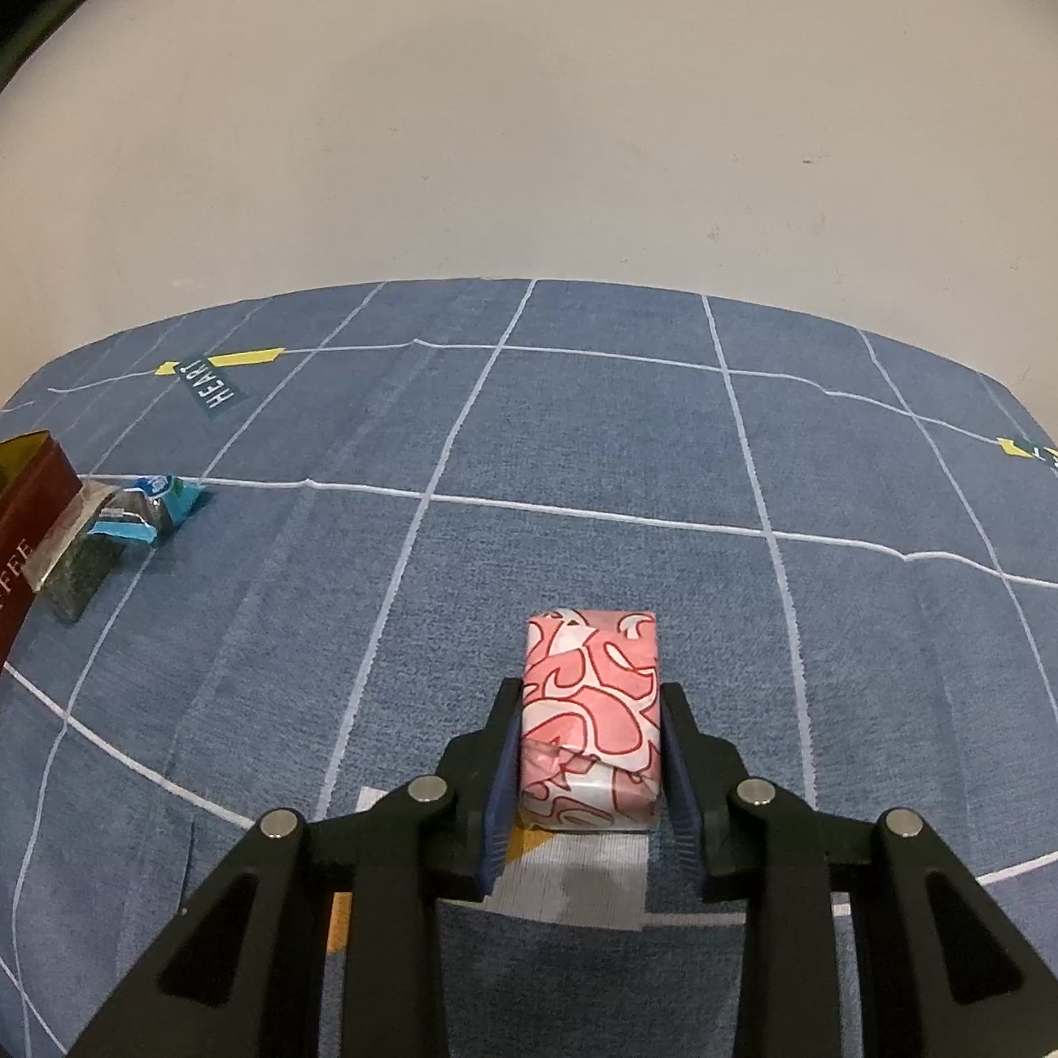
For the pink patterned pack, the width is 0.03 m.
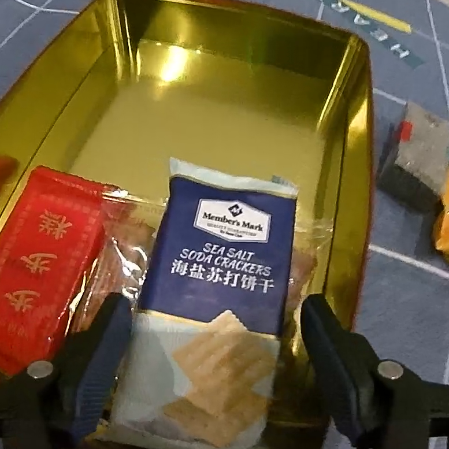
For the navy cracker packet, the width is 0.05 m.
